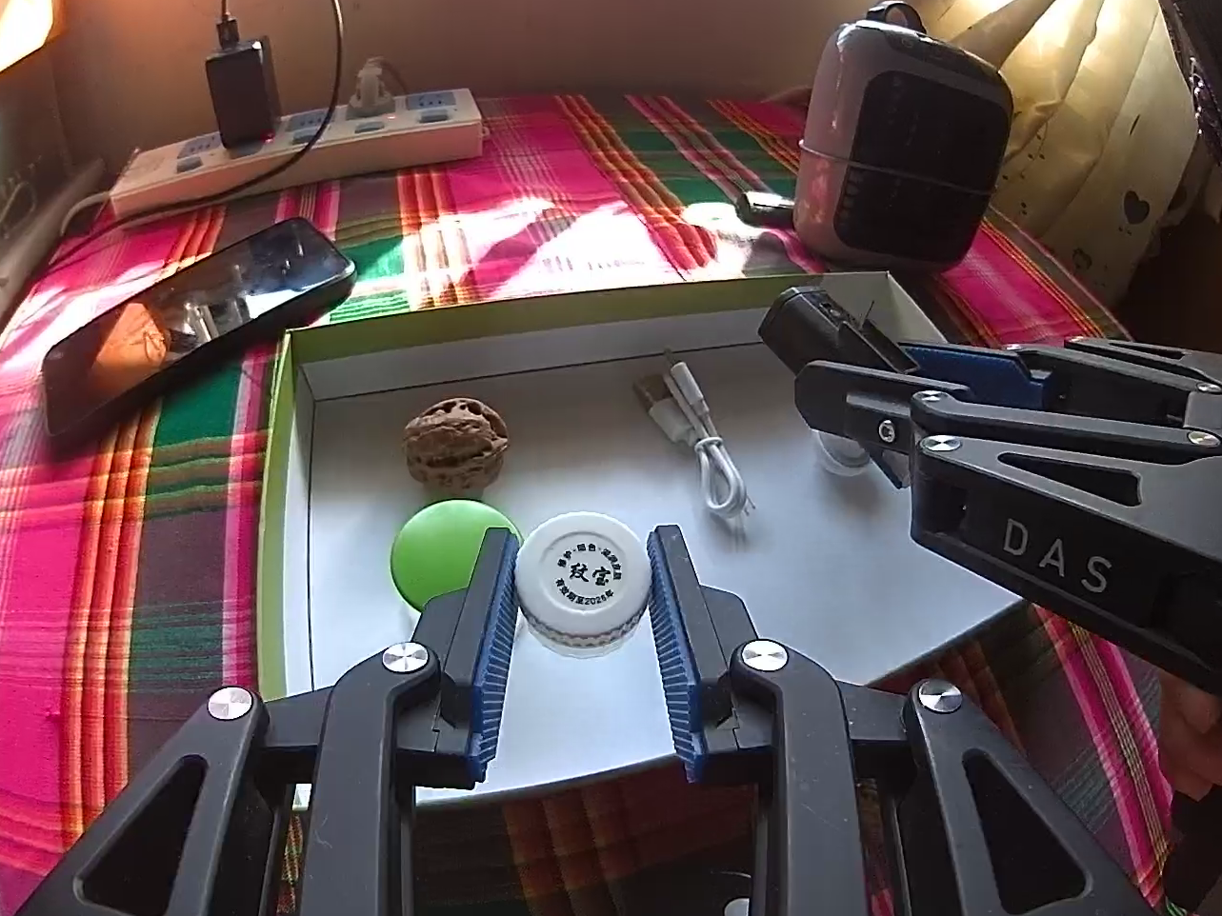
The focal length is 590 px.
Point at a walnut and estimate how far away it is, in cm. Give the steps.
Pixel: (455, 441)
Opposite edges: (404, 446), (506, 446)
Size in pixels = 506 − 404 = 102 px
True size ≈ 3.0 cm
Distance from the camera = focal length × true size / size in pixels = 590 × 3.0 / 102 = 17.4 cm
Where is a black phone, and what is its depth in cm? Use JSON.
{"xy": [286, 273], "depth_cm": 23.8}
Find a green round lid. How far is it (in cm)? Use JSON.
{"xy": [434, 553], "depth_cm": 13.3}
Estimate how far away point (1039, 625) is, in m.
0.155
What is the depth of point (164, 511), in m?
0.165
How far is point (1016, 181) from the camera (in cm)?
55.2
